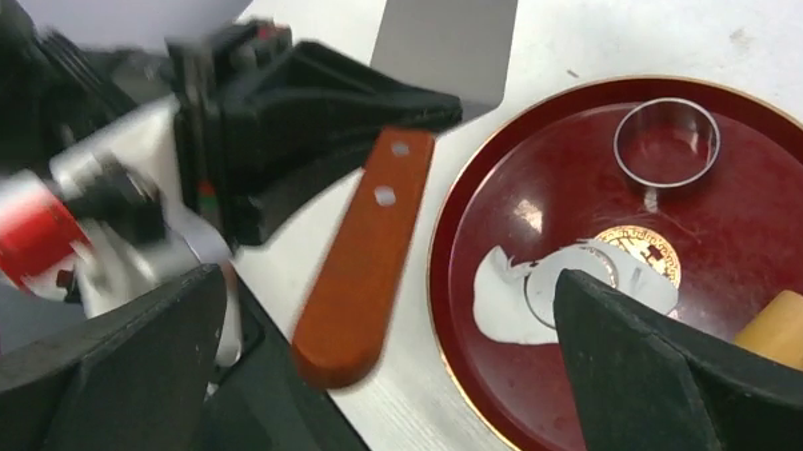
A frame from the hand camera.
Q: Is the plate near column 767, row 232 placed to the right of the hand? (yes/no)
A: yes
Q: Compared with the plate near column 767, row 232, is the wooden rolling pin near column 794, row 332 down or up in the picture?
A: down
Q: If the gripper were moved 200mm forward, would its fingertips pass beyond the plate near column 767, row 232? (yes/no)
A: yes
